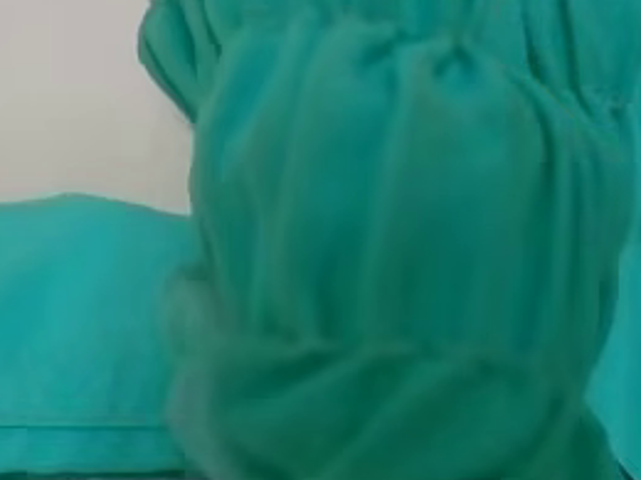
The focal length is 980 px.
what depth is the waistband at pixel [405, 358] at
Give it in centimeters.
5.8
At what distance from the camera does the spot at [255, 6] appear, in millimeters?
73
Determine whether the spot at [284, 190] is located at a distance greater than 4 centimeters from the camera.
yes
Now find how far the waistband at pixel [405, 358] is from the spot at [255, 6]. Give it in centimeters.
3.0
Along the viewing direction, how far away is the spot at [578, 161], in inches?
2.5
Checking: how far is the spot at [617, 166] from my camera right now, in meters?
0.067
